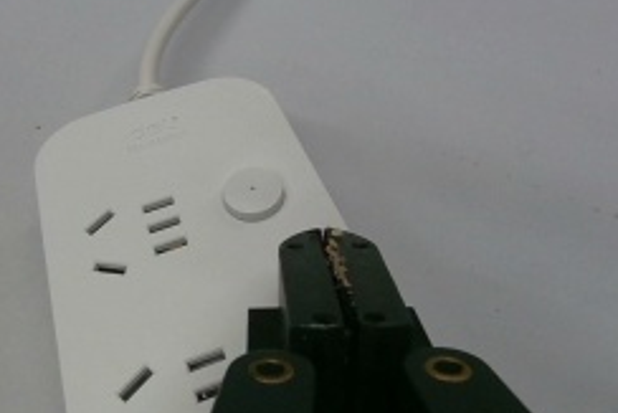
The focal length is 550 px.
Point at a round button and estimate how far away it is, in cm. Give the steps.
Pixel: (252, 193)
Endpoints: (224, 195), (284, 195)
Size in pixels = 284 - 224 = 60 px
True size ≈ 1.4 cm
Depth = focal length * true size / size in pixels = 550 * 1.4 / 60 = 12.8 cm
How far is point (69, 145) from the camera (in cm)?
14.6
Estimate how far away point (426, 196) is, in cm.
16.5
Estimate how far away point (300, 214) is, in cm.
12.8
